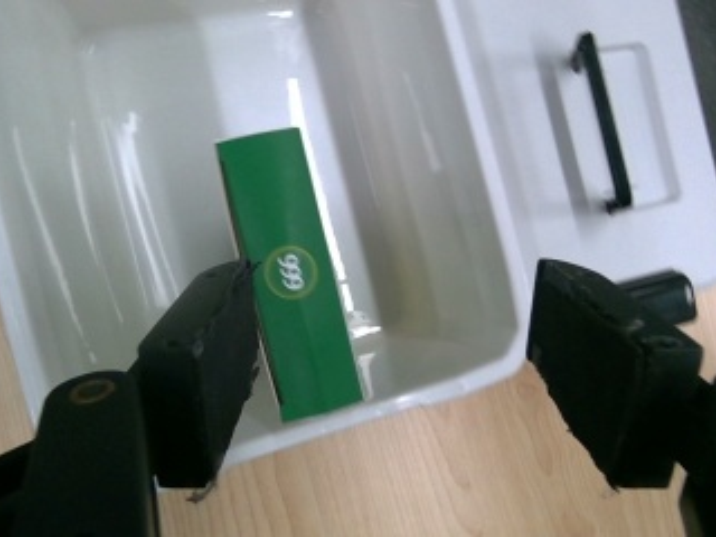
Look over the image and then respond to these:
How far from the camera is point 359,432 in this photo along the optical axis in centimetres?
30.0

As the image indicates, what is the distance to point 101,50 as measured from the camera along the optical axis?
0.28m

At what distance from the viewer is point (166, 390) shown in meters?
0.07

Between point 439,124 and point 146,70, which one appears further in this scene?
point 146,70

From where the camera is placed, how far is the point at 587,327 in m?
0.08

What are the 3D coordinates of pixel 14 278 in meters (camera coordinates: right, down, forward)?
(-0.110, 0.003, 0.154)

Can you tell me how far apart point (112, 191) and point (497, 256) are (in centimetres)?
21.8

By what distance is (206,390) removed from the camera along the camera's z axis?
0.237ft

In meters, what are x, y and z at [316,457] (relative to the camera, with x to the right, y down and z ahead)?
(-0.025, 0.115, 0.294)

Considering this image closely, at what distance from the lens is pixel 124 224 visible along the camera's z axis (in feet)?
0.91

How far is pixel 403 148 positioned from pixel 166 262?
0.496 feet

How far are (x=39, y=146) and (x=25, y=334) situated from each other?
3.94 inches

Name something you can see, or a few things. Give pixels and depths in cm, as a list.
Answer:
- green box [289, 321]: 15.2 cm
- black handle [600, 121]: 27.6 cm
- white lid [654, 135]: 32.1 cm

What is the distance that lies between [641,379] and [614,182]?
0.795 ft

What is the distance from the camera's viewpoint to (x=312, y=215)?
155 mm

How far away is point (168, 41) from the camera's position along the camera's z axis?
0.947ft

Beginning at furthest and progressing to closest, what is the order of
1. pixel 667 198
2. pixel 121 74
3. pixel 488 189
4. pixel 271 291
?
pixel 667 198
pixel 121 74
pixel 488 189
pixel 271 291

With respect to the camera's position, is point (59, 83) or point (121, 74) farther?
point (121, 74)
